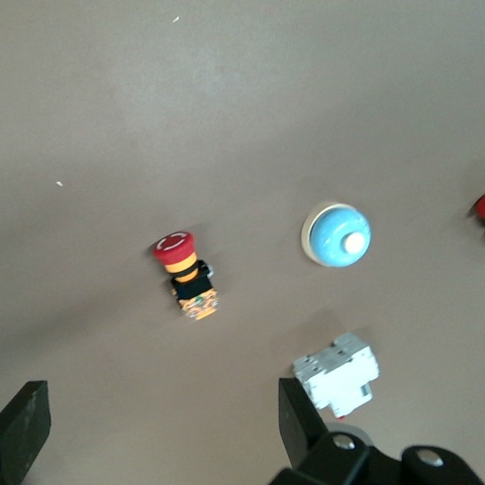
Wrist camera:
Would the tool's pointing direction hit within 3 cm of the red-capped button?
yes

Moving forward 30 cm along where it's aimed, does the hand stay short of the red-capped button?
no

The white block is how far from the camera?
~40.6 cm

